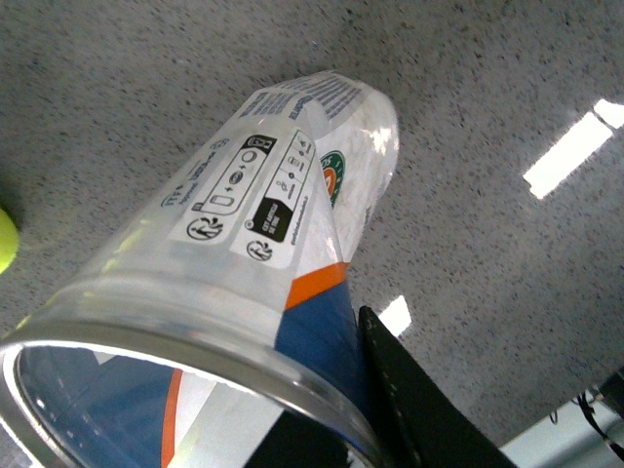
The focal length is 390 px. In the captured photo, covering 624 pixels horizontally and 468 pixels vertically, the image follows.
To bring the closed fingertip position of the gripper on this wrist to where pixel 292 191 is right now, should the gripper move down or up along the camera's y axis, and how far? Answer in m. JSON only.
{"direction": "up", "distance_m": 0.032}

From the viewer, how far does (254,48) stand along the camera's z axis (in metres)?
0.231

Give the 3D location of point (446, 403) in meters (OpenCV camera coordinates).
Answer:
(0.023, 0.028, 0.067)

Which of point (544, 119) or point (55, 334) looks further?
point (544, 119)

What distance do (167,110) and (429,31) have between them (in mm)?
166

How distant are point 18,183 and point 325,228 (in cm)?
28.9

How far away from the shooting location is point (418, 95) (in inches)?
9.12

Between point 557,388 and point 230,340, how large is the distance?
0.334 metres

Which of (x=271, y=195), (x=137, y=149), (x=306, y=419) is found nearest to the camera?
(x=306, y=419)

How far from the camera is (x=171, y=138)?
0.841 ft

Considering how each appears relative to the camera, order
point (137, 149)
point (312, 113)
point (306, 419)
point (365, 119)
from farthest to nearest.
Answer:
point (137, 149) → point (365, 119) → point (312, 113) → point (306, 419)

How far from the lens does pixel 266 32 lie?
0.744 ft

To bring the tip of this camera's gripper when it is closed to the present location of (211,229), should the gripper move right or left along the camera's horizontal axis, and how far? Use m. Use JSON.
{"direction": "left", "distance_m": 0.027}

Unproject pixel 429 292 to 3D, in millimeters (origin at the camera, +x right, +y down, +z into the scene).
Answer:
(85, 38, 281)

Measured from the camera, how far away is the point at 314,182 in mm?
100

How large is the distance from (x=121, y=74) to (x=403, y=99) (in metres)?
0.177

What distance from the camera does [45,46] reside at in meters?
0.242

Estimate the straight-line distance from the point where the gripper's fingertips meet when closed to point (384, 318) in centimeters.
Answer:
20.1

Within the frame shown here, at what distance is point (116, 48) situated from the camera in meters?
0.238

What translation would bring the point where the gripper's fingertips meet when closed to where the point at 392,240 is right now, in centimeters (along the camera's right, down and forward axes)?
(4.7, -2.1, 16.8)

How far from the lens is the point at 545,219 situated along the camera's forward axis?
25.5cm

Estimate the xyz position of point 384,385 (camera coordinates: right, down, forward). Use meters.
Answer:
(0.013, 0.027, 0.071)

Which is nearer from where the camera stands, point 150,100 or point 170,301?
point 170,301

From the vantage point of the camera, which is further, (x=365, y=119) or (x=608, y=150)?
(x=608, y=150)

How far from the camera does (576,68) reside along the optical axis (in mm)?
220

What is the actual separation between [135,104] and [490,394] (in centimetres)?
33.9

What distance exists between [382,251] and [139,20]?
211 mm
